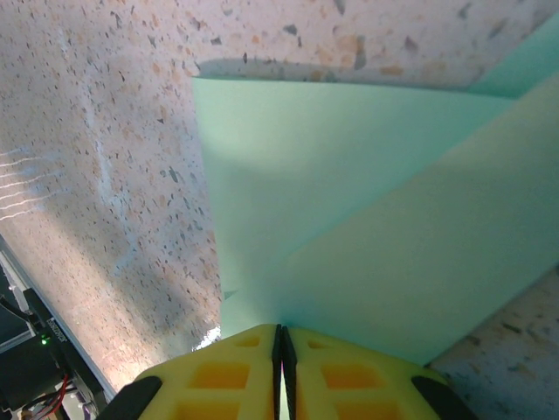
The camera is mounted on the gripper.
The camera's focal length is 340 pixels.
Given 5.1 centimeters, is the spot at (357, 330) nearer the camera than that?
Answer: nope
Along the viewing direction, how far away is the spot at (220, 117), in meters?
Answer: about 0.08 meters
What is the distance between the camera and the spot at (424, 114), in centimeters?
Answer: about 5 centimeters
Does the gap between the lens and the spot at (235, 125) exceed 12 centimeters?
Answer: nope
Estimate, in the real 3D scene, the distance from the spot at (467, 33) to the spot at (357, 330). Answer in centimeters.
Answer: about 6 centimeters
